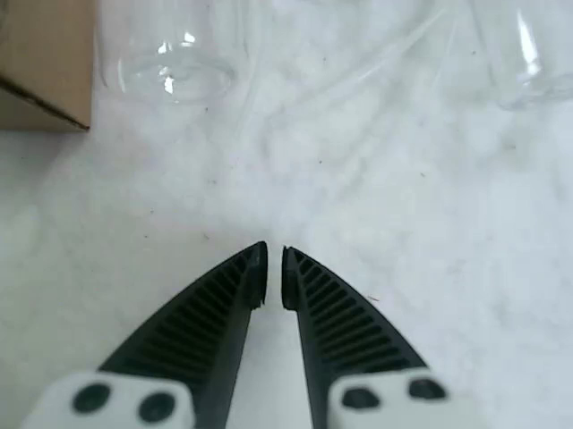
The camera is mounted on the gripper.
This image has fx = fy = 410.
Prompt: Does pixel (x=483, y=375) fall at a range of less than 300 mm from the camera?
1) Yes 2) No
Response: 1)

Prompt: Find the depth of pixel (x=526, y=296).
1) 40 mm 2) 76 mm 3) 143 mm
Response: 3)

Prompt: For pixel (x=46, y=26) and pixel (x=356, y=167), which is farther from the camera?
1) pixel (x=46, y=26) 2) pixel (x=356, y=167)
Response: 2)

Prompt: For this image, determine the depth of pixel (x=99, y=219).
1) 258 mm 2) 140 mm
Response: 2)

